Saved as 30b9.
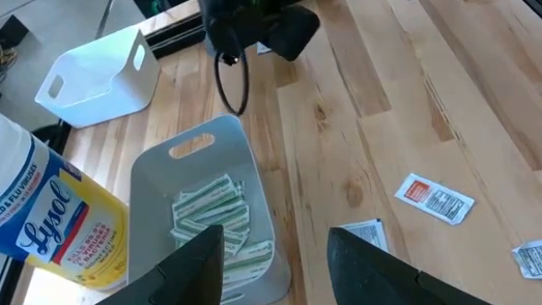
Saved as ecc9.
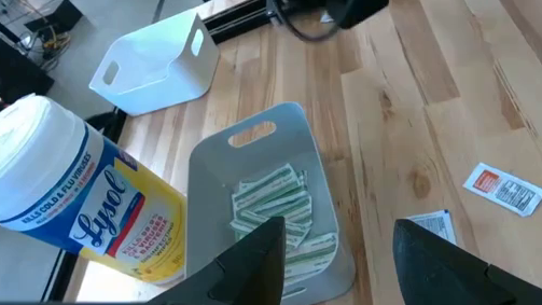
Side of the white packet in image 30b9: right.
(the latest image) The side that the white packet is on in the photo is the right.
